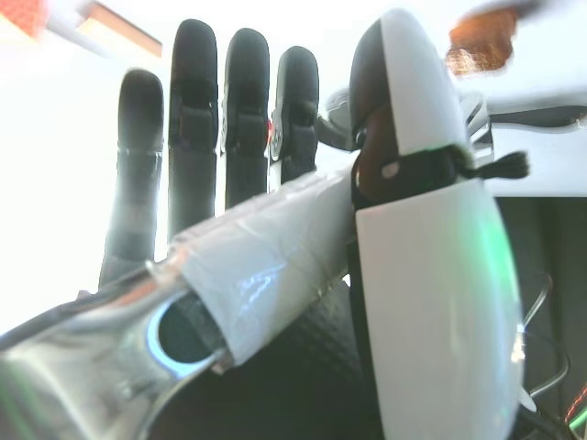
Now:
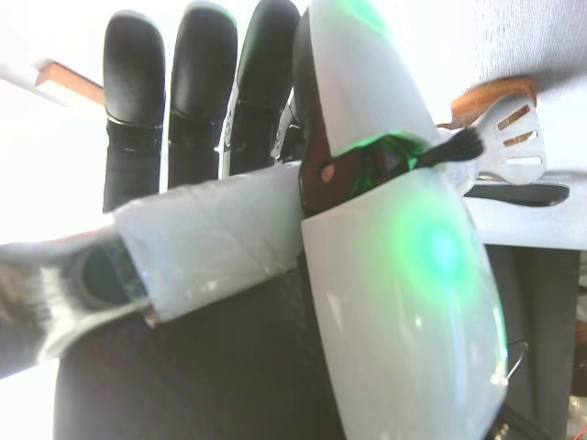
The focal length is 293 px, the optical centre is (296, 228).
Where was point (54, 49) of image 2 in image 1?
out of view
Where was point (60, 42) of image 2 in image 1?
out of view
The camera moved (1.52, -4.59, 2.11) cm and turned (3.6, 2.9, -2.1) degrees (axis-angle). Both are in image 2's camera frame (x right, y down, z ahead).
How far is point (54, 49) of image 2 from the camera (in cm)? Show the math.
Same point in image 1: out of view, so can't triangulate
Depth by eye ≈ 17.8 cm
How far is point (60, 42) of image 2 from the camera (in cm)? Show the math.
Same point in image 1: out of view, so can't triangulate
Depth by eye ≈ 17.3 cm
